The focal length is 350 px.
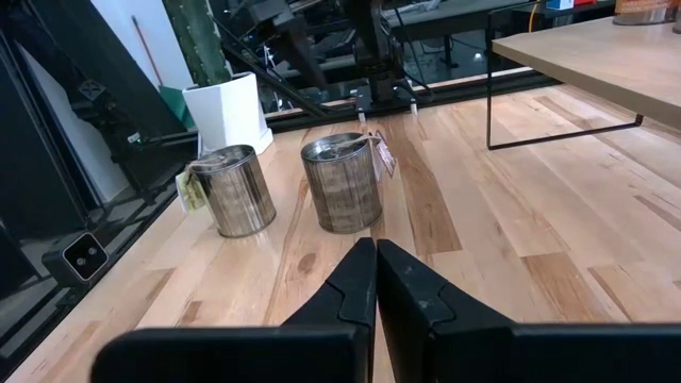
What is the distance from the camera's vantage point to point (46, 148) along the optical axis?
194.3 cm

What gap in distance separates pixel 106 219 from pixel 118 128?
6.179 feet

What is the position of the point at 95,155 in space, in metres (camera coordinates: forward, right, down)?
(2.321, -1.673, -0.251)

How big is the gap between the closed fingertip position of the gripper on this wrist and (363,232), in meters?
0.27

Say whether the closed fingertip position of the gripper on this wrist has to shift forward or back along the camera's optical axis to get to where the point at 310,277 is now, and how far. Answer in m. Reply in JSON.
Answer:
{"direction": "forward", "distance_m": 0.223}

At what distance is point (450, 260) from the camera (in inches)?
12.32

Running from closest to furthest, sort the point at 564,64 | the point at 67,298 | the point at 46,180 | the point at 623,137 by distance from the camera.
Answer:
the point at 564,64 < the point at 67,298 < the point at 623,137 < the point at 46,180

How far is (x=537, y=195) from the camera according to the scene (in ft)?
1.23

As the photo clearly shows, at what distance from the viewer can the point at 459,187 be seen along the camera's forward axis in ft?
1.38

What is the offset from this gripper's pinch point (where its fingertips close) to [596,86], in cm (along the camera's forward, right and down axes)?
(12.3, 16.0, -9.0)

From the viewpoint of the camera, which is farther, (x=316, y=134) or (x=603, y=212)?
(x=316, y=134)

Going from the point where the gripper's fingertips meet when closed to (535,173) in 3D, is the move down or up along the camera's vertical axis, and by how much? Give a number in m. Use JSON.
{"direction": "up", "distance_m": 0.041}

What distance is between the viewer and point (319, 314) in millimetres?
62

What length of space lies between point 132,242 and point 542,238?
486 millimetres

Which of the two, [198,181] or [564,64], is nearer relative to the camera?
[564,64]

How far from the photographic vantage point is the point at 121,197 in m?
2.48

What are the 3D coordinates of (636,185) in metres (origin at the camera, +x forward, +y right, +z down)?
(0.356, 0.303, -0.008)

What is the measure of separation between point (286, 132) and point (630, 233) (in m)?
0.61

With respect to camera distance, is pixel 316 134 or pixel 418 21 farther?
pixel 418 21

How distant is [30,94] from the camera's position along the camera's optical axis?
1.87 metres

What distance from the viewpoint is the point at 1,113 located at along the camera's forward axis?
6.022 ft

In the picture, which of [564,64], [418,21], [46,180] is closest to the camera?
[564,64]

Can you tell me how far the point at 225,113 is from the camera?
56.8 cm

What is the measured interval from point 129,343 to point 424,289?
0.05 m

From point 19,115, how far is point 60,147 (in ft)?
0.84

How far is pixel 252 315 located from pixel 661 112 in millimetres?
312

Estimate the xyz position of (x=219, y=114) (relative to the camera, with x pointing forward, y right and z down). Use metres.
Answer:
(0.569, -0.203, -0.129)
